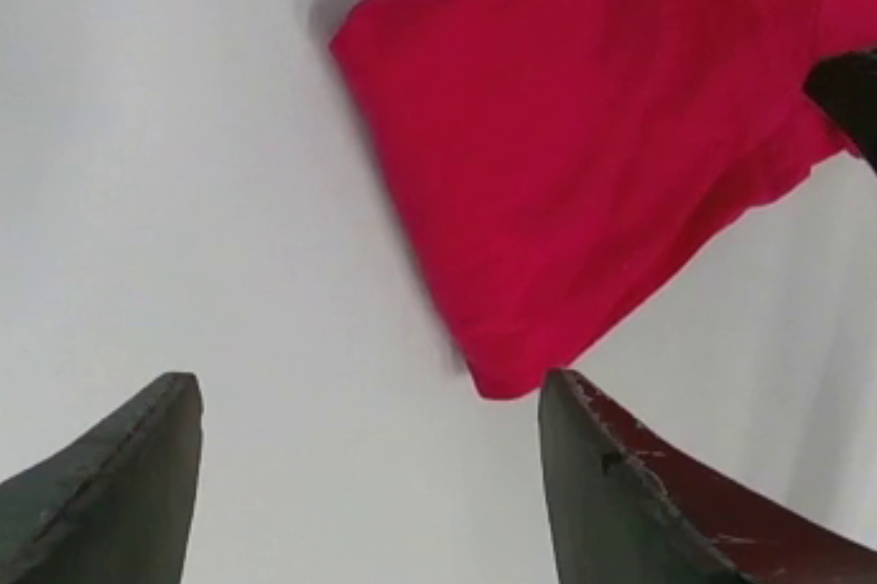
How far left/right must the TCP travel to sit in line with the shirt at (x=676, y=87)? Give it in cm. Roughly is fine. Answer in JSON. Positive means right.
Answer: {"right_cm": 12}
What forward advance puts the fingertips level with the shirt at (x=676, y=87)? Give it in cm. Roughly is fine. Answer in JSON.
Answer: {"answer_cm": 21}
